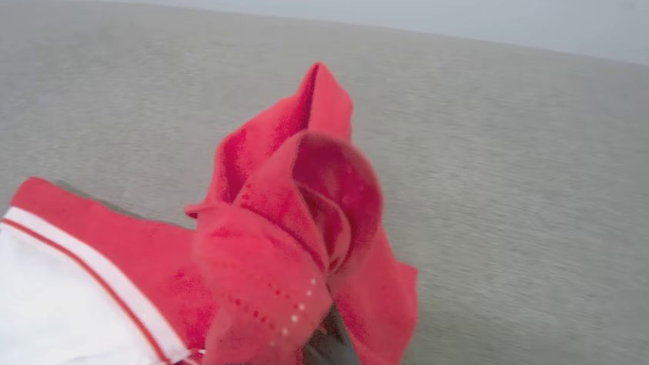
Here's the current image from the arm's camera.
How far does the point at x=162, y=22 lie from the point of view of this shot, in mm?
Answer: 383 mm
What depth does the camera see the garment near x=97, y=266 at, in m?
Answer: 0.212 m
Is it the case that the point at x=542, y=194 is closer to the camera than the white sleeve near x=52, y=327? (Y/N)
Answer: N
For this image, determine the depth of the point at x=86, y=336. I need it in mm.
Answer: 195 mm
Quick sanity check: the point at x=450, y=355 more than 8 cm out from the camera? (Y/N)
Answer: Y
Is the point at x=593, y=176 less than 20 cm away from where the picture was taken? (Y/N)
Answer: N
